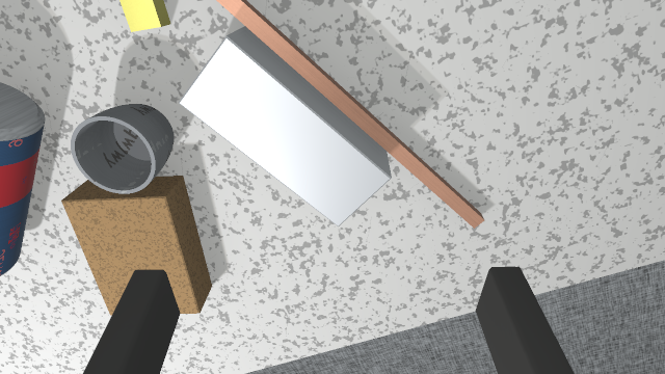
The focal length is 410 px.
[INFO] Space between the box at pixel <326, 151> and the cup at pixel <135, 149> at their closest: 0.03 m
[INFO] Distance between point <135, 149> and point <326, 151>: 0.14 m
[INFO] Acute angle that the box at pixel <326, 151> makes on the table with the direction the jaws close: 42 deg
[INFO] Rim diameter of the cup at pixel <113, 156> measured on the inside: 0.04 m
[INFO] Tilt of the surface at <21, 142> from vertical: 14 deg
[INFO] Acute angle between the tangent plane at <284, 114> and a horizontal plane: 0 deg
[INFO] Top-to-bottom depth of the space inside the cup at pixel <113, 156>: 0.04 m
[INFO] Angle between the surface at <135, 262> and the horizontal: 0 deg
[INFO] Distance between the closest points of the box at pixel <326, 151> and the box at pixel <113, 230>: 0.06 m
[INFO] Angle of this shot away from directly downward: 28 deg
